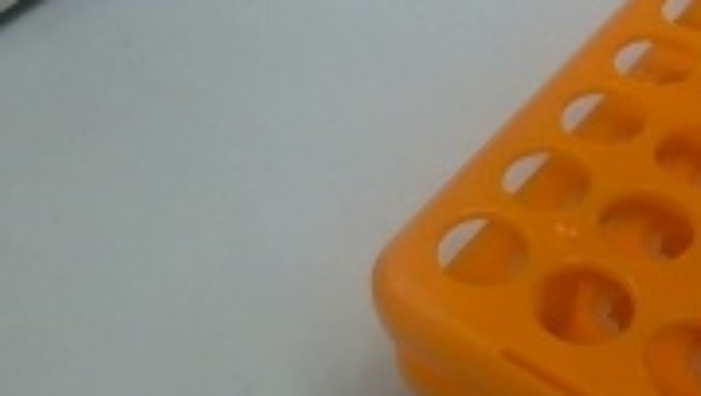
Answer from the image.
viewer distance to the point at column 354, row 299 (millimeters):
224
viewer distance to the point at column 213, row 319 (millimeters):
227
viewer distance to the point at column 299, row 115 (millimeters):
277
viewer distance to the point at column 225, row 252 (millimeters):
242
